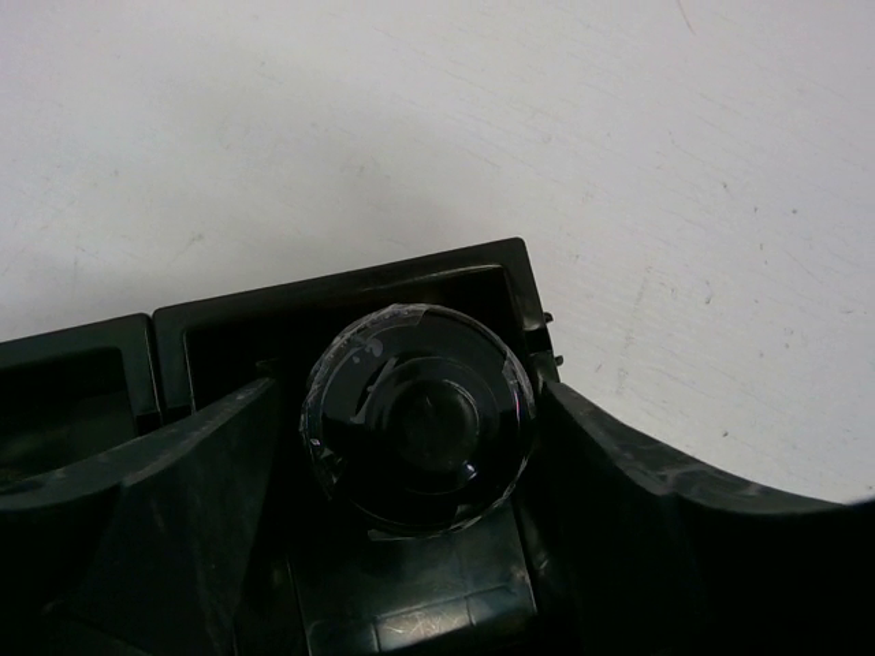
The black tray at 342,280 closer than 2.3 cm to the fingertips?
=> no
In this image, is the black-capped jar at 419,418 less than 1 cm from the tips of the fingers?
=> no
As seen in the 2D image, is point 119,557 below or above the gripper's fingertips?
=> below
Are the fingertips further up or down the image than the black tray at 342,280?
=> down
